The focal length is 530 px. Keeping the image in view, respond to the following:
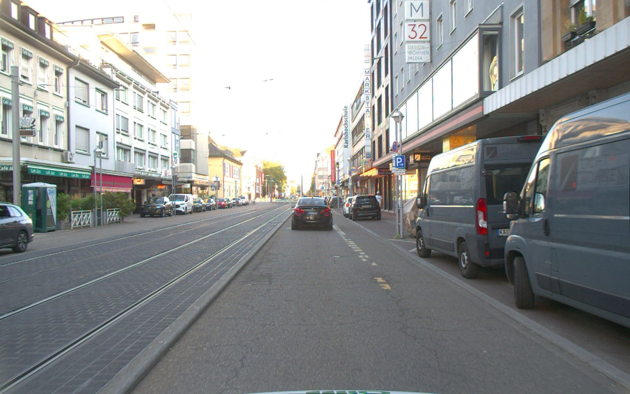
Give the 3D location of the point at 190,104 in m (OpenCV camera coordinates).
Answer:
(-18.58, -12.17, 75.67)

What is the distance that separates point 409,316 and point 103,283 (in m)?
5.37

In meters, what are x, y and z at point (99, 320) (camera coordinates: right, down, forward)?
(-2.64, 1.45, 6.34)

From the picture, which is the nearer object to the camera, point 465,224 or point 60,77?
point 465,224

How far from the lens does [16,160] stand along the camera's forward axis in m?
27.4

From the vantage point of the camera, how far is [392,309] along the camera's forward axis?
729cm

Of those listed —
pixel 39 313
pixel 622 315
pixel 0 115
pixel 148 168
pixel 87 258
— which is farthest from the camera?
pixel 148 168

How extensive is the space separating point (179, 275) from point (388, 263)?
15.4ft

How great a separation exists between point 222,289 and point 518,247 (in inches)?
177

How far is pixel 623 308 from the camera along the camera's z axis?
504cm

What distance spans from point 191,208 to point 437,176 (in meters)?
45.5

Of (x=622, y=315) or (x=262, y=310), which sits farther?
(x=262, y=310)

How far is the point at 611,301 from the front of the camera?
5138 mm

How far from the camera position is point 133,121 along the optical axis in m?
49.5

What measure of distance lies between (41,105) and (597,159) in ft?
110

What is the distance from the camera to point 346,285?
29.7ft

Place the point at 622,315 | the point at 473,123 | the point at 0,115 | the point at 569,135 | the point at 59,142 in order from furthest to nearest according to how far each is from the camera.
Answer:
the point at 59,142
the point at 0,115
the point at 473,123
the point at 569,135
the point at 622,315

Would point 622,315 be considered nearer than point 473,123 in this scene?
Yes

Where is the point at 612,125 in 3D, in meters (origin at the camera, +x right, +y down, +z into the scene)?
(2.82, -0.63, 5.11)

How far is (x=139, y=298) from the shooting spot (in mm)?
7636

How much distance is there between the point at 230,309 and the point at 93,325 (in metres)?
1.77

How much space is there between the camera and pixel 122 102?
47.5 m

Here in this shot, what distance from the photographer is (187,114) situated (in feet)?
248
